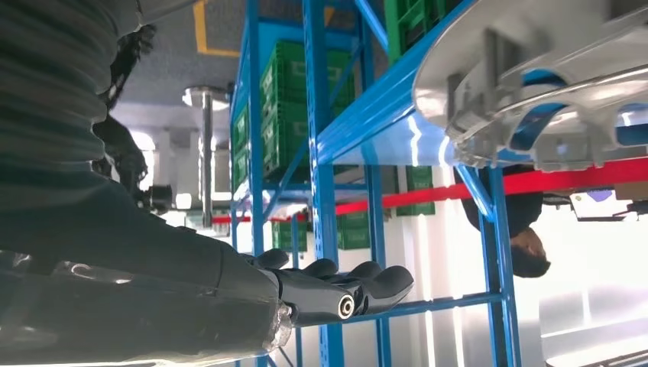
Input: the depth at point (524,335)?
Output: Looking through the camera, point (524,335) is about 290 cm away.
